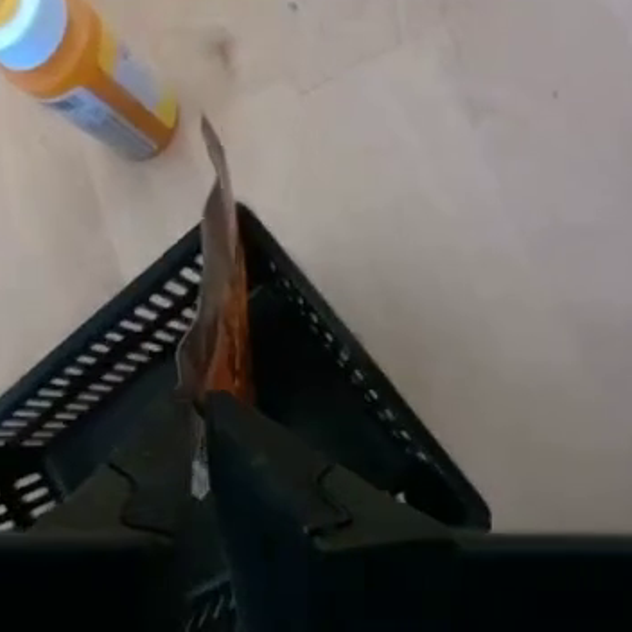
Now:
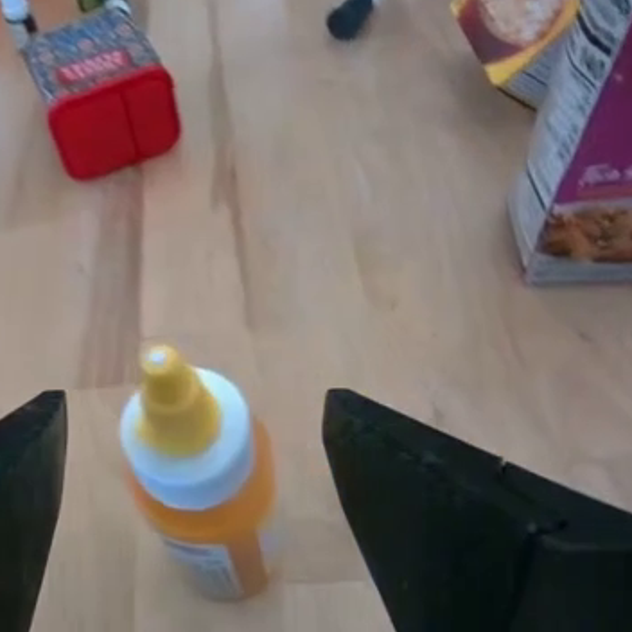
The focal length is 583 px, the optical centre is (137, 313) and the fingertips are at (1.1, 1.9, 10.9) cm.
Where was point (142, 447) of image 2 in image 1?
out of view
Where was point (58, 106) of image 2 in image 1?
out of view
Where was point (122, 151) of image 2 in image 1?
out of view
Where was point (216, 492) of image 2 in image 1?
[43, 40]
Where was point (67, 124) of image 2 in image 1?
out of view
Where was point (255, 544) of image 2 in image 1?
[108, 78]
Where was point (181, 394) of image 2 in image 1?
out of view
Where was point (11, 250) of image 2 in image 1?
out of view
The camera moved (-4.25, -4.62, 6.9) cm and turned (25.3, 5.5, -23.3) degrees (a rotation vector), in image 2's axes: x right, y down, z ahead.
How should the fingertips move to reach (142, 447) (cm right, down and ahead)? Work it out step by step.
Match in image 1: out of view, so can't triangulate
Depth: about 11.6 cm
Right of the camera = (x - centre x) * depth / focal length = (142 - 137) * 11.6 / 583 = 0.1 cm
Down from the camera = (y - centre y) * depth / focal length = (447 - 313) * 11.6 / 583 = 2.7 cm
From the fingertips = (right, down, depth) - fingertips = (0.1, 2.7, 11.6) - (1.1, 1.9, 10.9) = (-1.0, 0.8, 0.7) cm
Would closing now pinch that exact spot? maybe
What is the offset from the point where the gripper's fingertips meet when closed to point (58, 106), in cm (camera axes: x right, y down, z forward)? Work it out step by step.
Match in image 1: out of view, so can't triangulate
Depth: about 28.2 cm
Right of the camera = (x - centre x) * depth / focal length = (58 - 137) * 28.2 / 583 = -3.8 cm
Down from the camera = (y - centre y) * depth / focal length = (106 - 313) * 28.2 / 583 = -10.0 cm
From the fingertips = (right, down, depth) - fingertips = (-3.8, -10.0, 28.2) - (1.1, 1.9, 10.9) = (-4.9, -11.9, 17.3) cm
Would closing now pinch that exact spot? no
